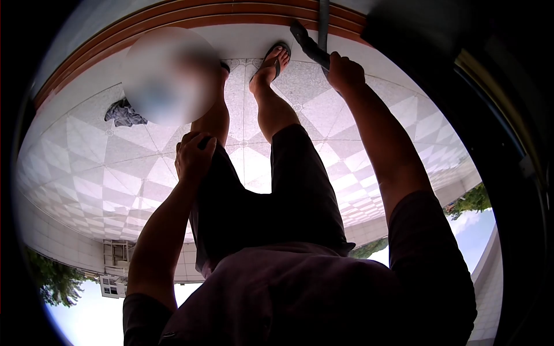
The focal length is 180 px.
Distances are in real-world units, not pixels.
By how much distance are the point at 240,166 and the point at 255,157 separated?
0.154m

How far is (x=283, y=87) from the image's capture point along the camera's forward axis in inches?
32.38

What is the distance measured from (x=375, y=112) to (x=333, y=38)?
60.0cm

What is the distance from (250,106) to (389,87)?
893 millimetres

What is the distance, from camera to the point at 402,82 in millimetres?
801

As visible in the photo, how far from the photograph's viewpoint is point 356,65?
348 mm

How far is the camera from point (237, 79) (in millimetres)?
714

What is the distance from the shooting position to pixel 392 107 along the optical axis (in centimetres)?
112.4

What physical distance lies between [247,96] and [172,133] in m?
0.505

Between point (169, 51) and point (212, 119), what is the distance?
0.743 m

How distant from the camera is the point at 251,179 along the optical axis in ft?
5.230

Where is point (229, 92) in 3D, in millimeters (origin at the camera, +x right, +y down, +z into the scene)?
(-289, -433, 761)

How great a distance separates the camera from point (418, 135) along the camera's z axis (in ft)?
5.002

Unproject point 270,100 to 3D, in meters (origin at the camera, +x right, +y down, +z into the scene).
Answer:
(-0.061, -0.279, 0.574)

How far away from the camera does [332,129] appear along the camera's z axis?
1.168 metres

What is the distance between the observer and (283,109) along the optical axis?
0.558 m

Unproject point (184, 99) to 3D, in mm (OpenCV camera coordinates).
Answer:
(-570, -445, 775)

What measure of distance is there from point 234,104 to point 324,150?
857mm
